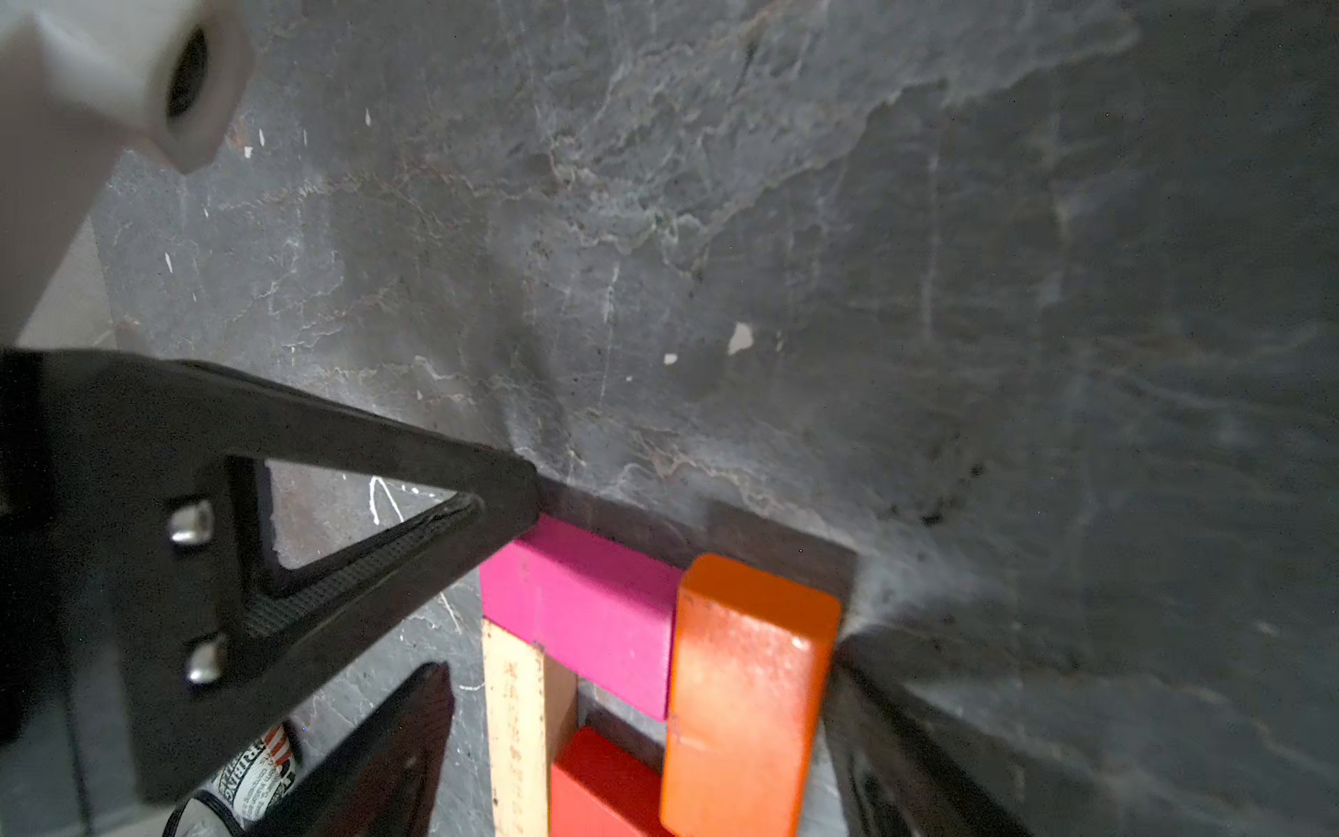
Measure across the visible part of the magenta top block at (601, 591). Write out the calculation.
Actual span ≈ 3.2 cm
Opposite edges: (560, 663), (627, 548)
Span in pixels = √((627 - 560)² + (663 - 548)²) = 133 px
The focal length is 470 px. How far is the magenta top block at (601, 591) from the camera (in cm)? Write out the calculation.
Depth = focal length × actual span / span in pixels = 470 × 3.2 / 133 = 11.3 cm
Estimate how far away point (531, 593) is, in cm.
11.8
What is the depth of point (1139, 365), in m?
0.063
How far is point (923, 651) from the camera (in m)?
0.085
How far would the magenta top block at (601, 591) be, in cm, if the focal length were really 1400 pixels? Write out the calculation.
Depth = focal length × actual span / span in pixels = 1400 × 3.2 / 133 = 33.7 cm
